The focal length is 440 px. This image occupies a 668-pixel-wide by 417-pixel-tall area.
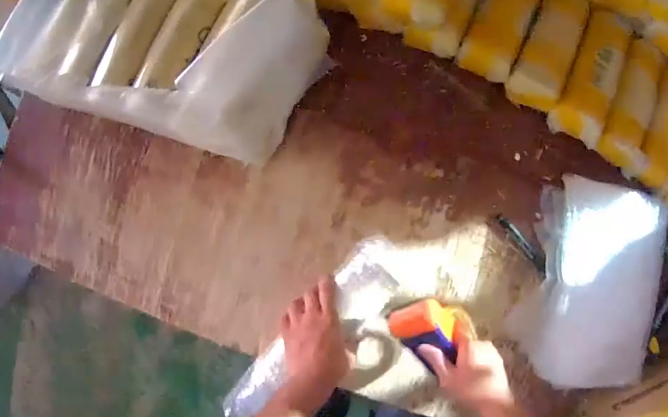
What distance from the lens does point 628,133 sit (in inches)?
24.95

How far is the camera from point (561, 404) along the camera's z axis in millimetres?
685

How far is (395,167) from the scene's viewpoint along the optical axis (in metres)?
0.694

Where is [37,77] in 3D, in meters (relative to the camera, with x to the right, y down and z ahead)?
(-0.498, -0.252, 0.599)

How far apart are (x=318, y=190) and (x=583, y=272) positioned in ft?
1.468

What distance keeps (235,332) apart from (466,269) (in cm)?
40.1

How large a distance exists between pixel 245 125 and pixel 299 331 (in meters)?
0.289

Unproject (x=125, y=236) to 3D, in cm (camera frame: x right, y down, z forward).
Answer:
(-36.0, 3.5, 69.7)

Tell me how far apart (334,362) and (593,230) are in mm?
472

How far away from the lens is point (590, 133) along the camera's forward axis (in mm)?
643

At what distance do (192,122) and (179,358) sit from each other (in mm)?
1200

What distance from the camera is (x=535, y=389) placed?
0.690 meters

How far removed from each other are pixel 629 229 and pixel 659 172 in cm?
13.0

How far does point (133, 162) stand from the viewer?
700 mm

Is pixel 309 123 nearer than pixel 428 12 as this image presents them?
No

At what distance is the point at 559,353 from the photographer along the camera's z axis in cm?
62.7

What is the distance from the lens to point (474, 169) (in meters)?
0.703

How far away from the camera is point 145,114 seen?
0.565 m

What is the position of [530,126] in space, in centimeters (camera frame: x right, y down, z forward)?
(34.0, -15.6, 70.8)
